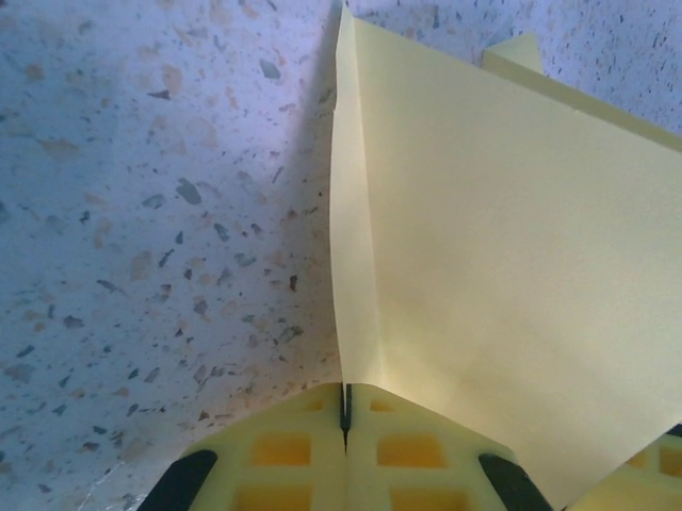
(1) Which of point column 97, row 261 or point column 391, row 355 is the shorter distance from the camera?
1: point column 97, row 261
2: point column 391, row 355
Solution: 1: point column 97, row 261
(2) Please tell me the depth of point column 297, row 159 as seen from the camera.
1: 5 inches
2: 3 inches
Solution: 2: 3 inches
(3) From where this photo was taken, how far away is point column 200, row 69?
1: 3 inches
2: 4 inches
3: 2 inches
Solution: 1: 3 inches
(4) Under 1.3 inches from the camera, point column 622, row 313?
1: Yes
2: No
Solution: 2: No
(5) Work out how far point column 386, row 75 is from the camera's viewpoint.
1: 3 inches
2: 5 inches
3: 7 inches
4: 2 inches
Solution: 1: 3 inches
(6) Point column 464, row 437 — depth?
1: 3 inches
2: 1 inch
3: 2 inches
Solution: 1: 3 inches
